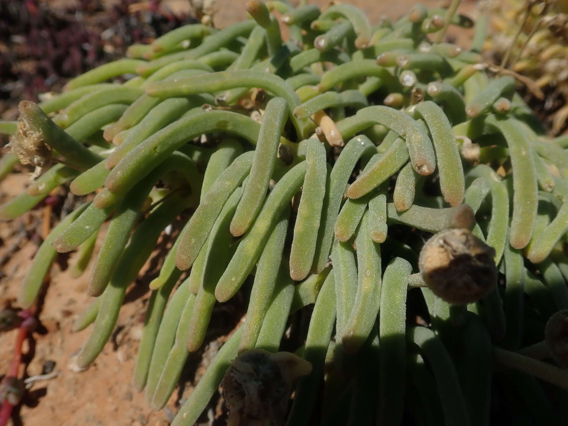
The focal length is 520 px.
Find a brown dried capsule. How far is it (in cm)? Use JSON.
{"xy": [458, 266], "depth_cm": 7.2}
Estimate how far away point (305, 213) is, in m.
0.09
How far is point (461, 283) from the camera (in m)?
0.07
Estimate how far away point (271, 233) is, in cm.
9.9
